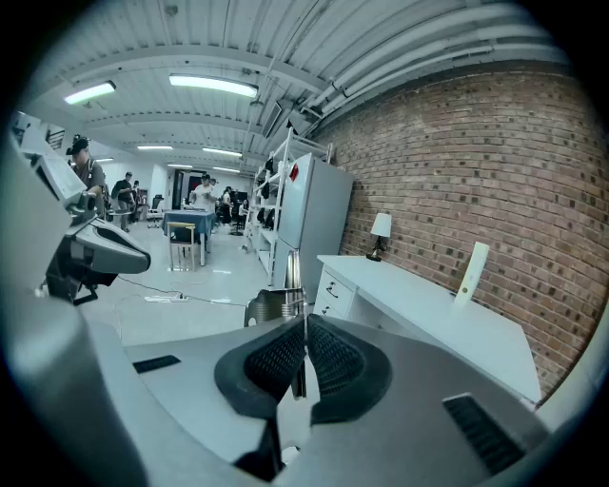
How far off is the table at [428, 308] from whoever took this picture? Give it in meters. 0.47 m
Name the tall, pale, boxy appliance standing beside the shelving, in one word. refrigerator
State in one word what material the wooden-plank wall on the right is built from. brick
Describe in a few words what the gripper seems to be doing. gripping a thin metallic object
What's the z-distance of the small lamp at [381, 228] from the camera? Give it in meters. 1.04 m
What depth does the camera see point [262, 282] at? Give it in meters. 1.89 m
